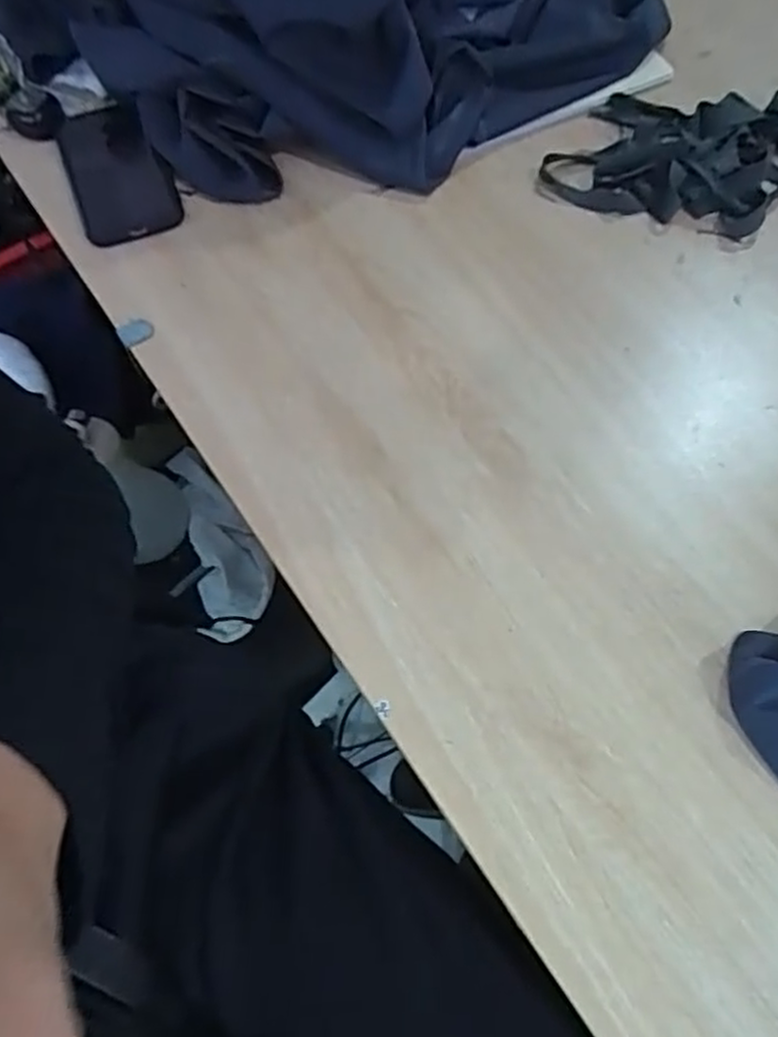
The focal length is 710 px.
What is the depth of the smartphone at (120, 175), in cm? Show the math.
Edges: (100, 108), (141, 239)
True size parallel to the image plane ≈ 11.3 cm
Apparent size = sqrt((141 - 100)^2 + (239 - 108)^2) = 137 px
Distance from the camera = focal length * true size / apparent size = 710 * 11.3 / 137 = 58.6 cm
